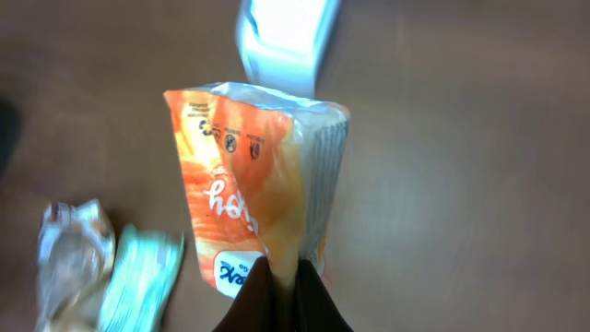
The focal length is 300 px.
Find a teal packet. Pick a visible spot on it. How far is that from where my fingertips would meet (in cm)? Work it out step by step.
Where the fingertips would meet: pixel (291, 274), depth ≈ 9.5 cm
Teal packet: pixel (148, 259), depth ≈ 32.1 cm
Ahead = object depth − fingertip depth = 32.1 − 9.5 = 22.6 cm
Right of the fingertips ≈ -15.5 cm
Down from the fingertips ≈ 6.7 cm
Straight-line distance = √(ahead² + right² + down²) = √(22.6² + (-15.5)² + 6.7²) = 28.2 cm
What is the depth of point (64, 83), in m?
0.41
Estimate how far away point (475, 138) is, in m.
0.31
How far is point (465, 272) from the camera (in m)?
0.29
